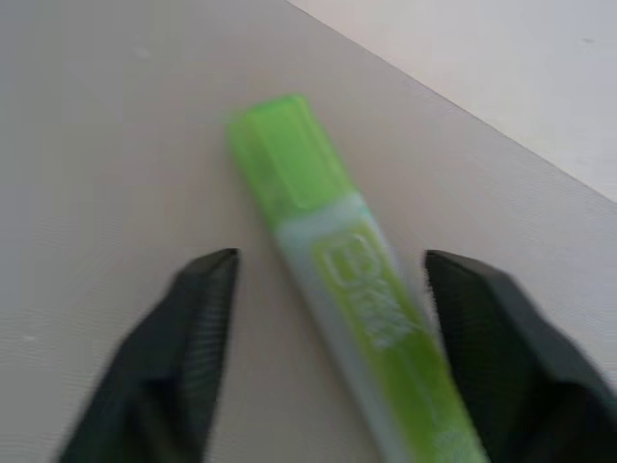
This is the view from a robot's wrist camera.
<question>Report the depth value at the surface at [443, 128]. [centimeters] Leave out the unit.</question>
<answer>11.4</answer>
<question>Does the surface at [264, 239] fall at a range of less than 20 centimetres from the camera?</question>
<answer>yes</answer>
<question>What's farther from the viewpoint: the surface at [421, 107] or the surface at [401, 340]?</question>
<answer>surface at [421, 107]</answer>
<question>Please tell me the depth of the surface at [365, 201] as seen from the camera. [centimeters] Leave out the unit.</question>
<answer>10.7</answer>
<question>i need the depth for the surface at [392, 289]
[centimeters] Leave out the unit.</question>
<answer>8.9</answer>
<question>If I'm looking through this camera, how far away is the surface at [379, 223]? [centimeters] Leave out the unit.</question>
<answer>10.5</answer>
